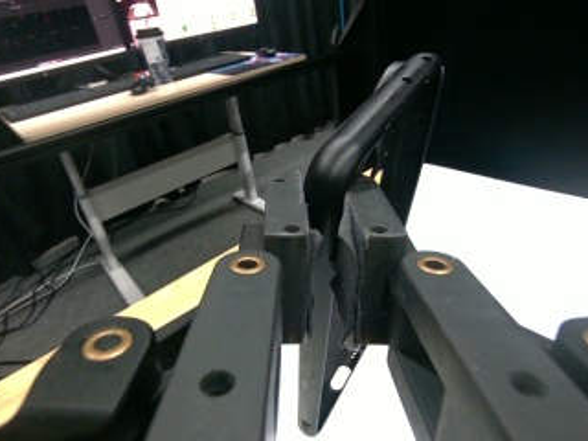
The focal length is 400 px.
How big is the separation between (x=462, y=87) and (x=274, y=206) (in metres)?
1.297

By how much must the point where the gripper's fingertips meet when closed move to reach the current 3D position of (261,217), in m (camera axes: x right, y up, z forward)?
(-0.163, 0.009, 1.868)

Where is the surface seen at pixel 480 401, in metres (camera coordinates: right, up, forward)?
(0.024, -0.023, 0.050)

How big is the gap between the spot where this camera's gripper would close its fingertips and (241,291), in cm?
4.5

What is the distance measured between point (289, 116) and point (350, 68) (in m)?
1.152

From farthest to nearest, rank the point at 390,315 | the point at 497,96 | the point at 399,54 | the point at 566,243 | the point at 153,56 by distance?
1. the point at 399,54
2. the point at 153,56
3. the point at 497,96
4. the point at 566,243
5. the point at 390,315

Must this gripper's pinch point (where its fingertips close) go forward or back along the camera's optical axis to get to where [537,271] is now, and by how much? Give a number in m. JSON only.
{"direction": "forward", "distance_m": 0.343}

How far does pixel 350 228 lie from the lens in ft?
0.318

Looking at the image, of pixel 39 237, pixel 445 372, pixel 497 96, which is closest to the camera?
pixel 445 372

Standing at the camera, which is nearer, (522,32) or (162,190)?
(522,32)

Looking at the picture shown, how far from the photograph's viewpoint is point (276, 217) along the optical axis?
0.291 feet

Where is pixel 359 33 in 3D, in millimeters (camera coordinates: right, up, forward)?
(238, 680, 1452)

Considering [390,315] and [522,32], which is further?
[522,32]

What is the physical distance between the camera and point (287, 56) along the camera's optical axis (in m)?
1.518

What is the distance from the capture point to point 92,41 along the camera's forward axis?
4.726 feet

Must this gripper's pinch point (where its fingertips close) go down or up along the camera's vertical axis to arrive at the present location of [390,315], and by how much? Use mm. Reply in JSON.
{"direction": "down", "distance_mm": 25}

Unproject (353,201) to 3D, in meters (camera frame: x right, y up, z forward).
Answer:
(0.014, 0.005, 0.097)

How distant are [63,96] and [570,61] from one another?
1.504 meters

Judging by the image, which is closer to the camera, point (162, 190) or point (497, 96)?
point (497, 96)

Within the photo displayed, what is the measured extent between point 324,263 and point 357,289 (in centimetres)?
2.0

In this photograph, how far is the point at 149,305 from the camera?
0.524 meters

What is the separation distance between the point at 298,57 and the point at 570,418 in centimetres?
151.9

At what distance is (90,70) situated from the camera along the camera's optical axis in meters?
1.530

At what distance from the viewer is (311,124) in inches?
107.99

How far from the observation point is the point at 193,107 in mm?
1162

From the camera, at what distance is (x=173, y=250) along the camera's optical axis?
1821mm

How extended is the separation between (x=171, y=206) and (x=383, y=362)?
2006mm
